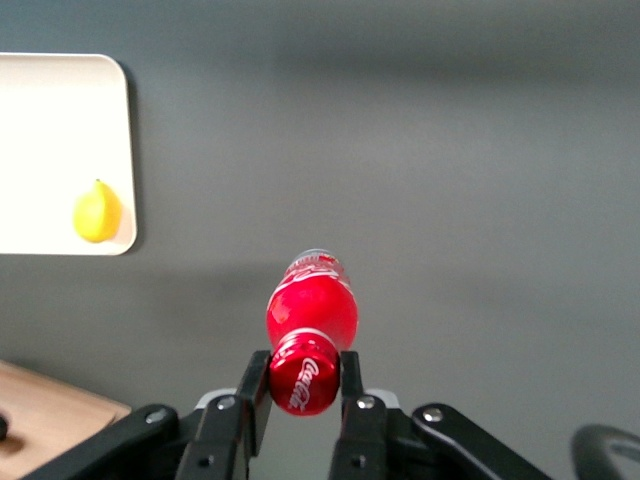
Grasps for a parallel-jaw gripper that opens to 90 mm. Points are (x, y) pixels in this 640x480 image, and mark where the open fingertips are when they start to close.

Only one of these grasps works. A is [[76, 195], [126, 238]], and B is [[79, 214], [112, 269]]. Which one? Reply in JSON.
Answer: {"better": "A", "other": "slips"}

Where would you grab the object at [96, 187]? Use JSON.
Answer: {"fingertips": [[86, 185], [121, 239]]}

